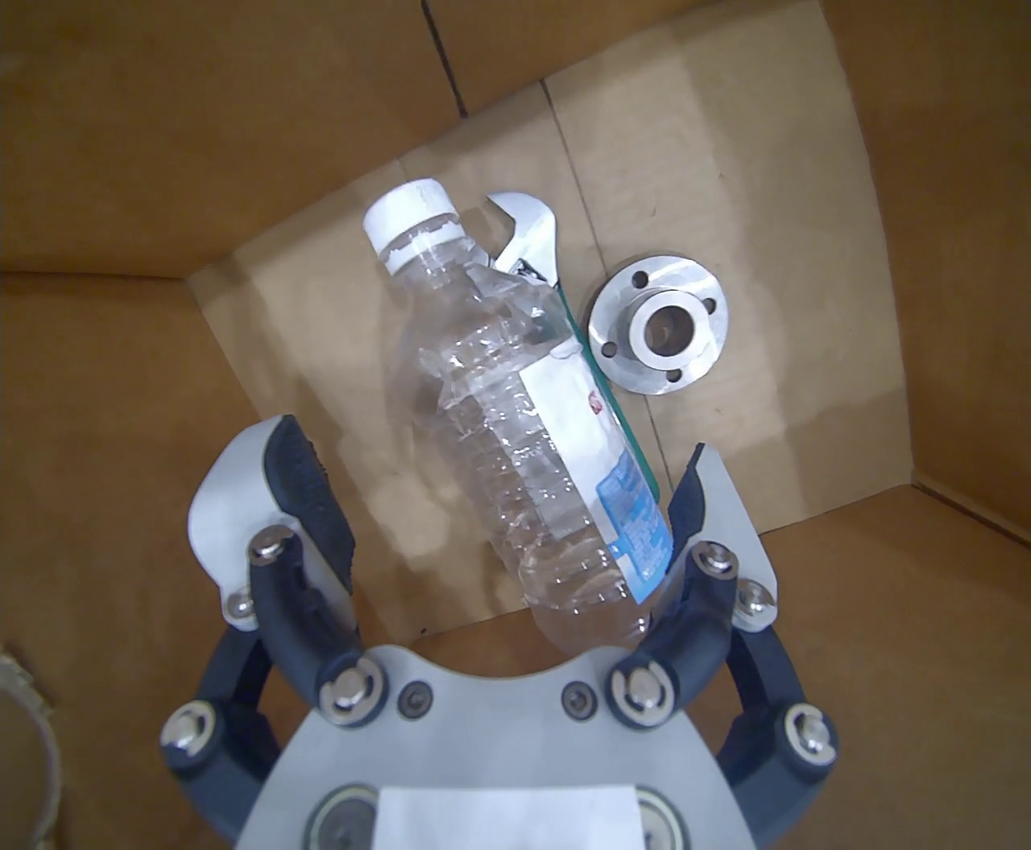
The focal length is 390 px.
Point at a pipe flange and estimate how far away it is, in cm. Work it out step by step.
Location: (656, 326)
Edge pixels: (625, 268), (693, 381)
Size in the image = √((693 - 625)² + (381 - 268)²) = 132 px
Actual size ≈ 5.6 cm
Distance = focal length × actual size / size in the image = 390 × 5.6 / 132 = 16.5 cm
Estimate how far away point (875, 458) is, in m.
0.177
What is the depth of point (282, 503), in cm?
8.6
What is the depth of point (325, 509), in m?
0.104
